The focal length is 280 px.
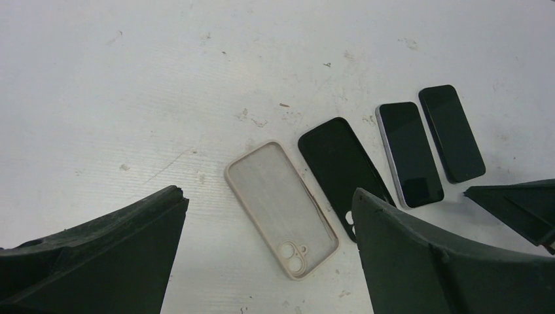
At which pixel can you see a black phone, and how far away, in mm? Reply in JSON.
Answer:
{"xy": [452, 133], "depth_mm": 414}

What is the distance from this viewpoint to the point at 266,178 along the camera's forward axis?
0.326m

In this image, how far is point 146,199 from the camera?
0.392 ft

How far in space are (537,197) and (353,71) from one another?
0.826 ft

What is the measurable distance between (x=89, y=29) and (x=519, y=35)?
2.308ft

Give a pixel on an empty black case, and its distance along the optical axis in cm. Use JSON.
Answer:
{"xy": [341, 164], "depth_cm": 35.4}

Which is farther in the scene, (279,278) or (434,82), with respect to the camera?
(434,82)

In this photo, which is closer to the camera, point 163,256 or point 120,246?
point 120,246

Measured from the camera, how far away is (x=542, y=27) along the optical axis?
0.549 metres

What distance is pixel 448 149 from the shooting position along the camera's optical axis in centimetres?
40.6

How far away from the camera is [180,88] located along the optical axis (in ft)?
1.054

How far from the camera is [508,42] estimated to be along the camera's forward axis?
511mm

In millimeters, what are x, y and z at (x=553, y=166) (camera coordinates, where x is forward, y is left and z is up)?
(475, -471, -10)

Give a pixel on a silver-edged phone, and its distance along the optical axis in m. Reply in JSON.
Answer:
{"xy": [408, 152], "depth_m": 0.383}

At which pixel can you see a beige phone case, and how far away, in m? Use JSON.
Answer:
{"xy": [281, 208], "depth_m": 0.324}

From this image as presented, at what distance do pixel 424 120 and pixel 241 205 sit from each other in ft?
0.975

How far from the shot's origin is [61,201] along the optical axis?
267mm

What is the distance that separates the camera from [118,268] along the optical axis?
0.290ft

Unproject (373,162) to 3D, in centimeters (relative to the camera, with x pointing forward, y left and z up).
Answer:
(37.4, -12.9, -0.3)

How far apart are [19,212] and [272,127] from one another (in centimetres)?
26.2

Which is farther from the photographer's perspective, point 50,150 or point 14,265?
point 50,150
